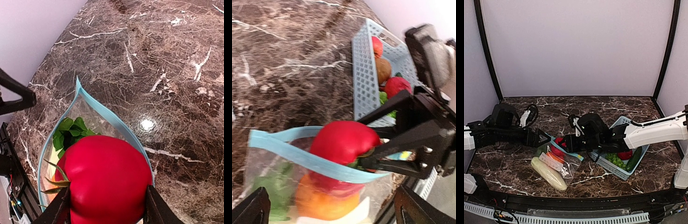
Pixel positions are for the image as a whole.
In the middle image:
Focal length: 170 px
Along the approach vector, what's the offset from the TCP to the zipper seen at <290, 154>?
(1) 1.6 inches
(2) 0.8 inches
(1) 1.6 inches
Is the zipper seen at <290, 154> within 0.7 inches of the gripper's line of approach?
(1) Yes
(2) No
(2) No
